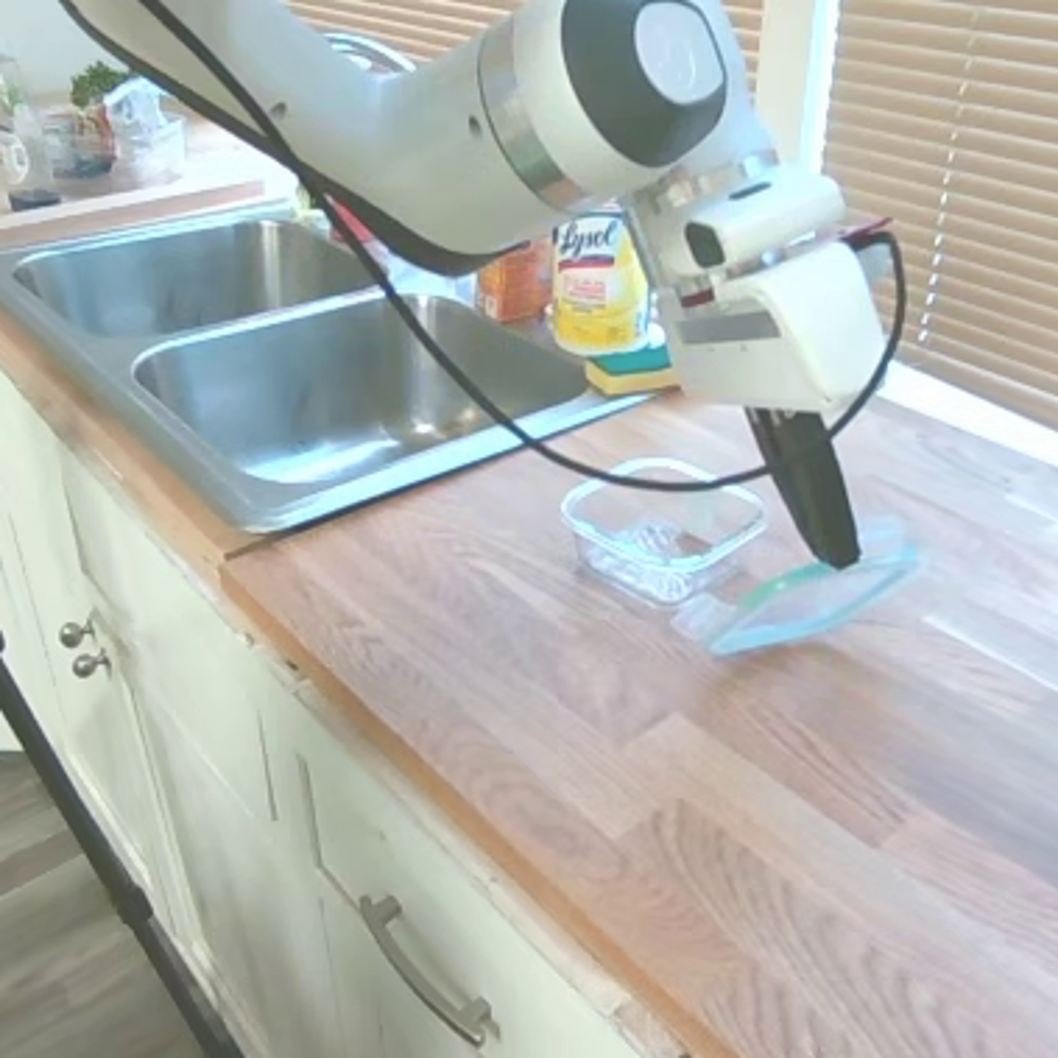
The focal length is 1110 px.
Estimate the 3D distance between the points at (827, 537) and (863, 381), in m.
0.13
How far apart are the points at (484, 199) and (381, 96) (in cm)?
7.4
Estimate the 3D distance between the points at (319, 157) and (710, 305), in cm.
20.9
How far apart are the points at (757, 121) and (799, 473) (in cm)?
18.4
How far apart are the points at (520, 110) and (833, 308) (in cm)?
16.6
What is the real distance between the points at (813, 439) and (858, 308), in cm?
10.3
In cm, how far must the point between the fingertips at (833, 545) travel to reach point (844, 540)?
1.1
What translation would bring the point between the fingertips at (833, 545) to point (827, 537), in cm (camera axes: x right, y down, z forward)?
-0.6, -0.5, -1.3
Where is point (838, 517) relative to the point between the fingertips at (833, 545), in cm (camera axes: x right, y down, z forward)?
0.0, -1.6, -1.4
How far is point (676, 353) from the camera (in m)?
0.68
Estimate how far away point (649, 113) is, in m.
0.47
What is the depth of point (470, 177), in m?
0.50
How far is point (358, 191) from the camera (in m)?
0.52
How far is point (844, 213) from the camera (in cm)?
51.7
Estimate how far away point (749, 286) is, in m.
0.52
